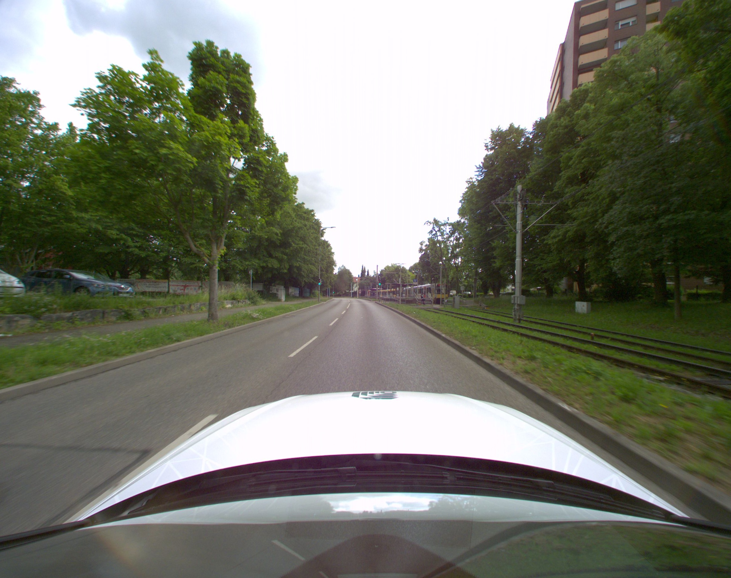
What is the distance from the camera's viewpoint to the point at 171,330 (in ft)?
26.0

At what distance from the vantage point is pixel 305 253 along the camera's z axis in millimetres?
35245

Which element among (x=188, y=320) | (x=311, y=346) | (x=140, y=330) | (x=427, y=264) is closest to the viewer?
(x=311, y=346)

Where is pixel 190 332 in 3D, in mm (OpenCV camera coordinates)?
(-5622, 1391, 8523)

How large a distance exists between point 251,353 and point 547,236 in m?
24.5

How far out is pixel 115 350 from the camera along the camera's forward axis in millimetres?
6118

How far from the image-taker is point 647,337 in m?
10.8

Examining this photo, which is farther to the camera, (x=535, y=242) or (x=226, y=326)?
(x=535, y=242)

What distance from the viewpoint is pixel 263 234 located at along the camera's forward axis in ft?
86.7

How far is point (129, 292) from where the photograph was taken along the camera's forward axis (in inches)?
468

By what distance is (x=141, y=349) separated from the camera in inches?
256

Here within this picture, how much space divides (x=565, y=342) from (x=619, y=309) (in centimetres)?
1367

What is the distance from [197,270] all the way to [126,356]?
25.0 meters

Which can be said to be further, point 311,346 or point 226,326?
point 226,326

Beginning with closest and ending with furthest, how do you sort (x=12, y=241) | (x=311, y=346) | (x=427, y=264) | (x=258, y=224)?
(x=311, y=346)
(x=258, y=224)
(x=12, y=241)
(x=427, y=264)

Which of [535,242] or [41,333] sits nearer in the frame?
[41,333]

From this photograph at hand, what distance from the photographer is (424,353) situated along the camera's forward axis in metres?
6.57

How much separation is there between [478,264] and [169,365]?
3594 centimetres

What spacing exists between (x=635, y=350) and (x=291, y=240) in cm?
2762

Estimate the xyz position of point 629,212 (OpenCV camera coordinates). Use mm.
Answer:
(12798, -3661, 13548)

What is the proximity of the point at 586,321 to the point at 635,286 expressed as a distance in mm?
13849

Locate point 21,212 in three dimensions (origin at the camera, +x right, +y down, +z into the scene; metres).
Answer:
(-22.57, -4.75, 17.68)

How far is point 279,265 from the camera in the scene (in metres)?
27.8
